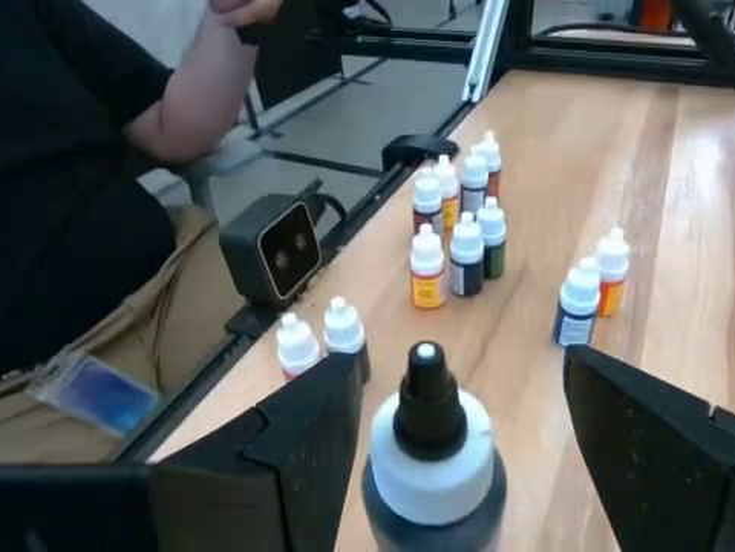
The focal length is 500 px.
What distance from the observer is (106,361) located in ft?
1.888

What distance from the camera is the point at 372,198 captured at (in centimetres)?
37.3

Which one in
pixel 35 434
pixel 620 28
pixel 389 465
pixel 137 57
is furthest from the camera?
pixel 137 57

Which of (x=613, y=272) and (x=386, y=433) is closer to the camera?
(x=386, y=433)

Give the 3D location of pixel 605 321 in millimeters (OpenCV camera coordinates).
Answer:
(124, 23, 247)

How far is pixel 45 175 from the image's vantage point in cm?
57.5

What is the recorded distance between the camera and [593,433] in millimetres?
89

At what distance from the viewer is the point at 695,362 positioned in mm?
219

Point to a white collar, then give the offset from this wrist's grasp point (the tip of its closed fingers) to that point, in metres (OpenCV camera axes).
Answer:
(431, 488), offset (-0.009, 0.023, -0.011)

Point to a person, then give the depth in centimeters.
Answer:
(63, 200), 57.7 centimeters

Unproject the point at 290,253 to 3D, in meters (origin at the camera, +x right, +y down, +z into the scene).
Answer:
(-0.041, -0.012, 0.274)

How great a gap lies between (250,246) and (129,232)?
0.447 m

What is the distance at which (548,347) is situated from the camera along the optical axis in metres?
0.239

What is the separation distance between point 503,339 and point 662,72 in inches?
16.40

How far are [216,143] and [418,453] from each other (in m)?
0.742

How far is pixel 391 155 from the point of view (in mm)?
425

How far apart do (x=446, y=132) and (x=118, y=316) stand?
16.58 inches

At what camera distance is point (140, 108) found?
741 millimetres

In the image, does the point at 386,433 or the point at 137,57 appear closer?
the point at 386,433
